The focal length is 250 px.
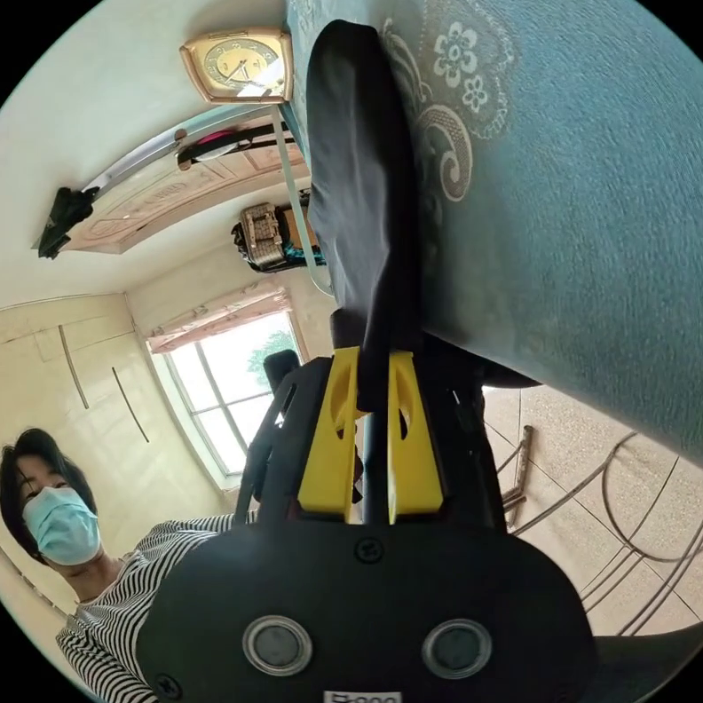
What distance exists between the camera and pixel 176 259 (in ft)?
9.34

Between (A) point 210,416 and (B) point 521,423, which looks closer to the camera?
(B) point 521,423

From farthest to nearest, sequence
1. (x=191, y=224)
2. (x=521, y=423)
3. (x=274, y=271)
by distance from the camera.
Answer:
(x=274, y=271), (x=191, y=224), (x=521, y=423)

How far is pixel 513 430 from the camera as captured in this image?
3.415 ft

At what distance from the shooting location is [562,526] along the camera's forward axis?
2.414 feet

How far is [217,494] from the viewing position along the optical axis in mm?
4064

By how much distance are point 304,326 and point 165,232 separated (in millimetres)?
2191

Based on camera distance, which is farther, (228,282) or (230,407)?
(230,407)

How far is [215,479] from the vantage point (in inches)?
159.88

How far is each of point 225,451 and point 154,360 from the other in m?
2.17

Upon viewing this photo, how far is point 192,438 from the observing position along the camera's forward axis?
3821 mm

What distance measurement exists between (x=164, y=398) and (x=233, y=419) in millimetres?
1298

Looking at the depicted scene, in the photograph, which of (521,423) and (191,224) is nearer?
(521,423)

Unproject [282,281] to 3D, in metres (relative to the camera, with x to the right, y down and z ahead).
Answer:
(-0.968, -0.967, 3.343)

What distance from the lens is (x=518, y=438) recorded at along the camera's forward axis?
99.8 cm

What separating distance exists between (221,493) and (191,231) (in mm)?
4611

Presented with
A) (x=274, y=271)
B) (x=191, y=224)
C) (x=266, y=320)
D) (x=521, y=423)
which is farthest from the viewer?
(x=266, y=320)

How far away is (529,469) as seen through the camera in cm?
94.6

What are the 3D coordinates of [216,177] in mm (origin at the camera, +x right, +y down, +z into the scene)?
(-1093, -1368, 1533)

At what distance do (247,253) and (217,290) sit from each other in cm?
117.9

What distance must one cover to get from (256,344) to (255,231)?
1.90 metres

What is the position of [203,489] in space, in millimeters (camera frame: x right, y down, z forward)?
(-2764, 2484, 3721)

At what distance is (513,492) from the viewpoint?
40.87 inches
